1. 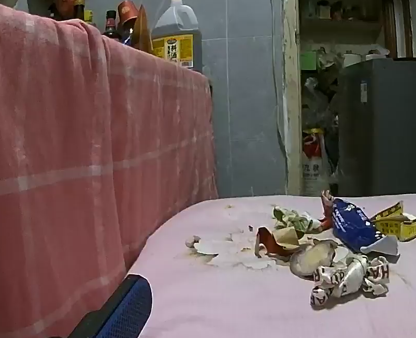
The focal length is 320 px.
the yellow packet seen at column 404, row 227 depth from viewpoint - 29.1 centimeters
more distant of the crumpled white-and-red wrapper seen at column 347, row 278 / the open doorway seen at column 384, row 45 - the open doorway
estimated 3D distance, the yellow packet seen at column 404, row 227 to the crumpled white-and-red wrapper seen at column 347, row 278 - 13.6 centimeters
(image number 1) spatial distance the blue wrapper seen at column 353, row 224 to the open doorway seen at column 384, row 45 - 204.6 centimeters
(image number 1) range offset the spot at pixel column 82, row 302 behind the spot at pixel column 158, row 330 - 3.9 centimeters
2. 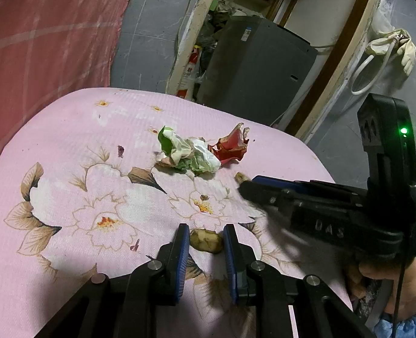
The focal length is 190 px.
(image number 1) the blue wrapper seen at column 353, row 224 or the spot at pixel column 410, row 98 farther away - the spot at pixel column 410, row 98
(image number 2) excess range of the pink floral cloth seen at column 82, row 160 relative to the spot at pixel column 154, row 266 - 4.6 centimeters
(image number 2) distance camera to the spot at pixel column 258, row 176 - 18.5 centimeters
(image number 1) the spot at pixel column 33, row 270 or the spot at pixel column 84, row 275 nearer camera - the spot at pixel column 33, row 270
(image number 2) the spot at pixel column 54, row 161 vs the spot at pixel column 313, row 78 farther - the spot at pixel column 313, row 78
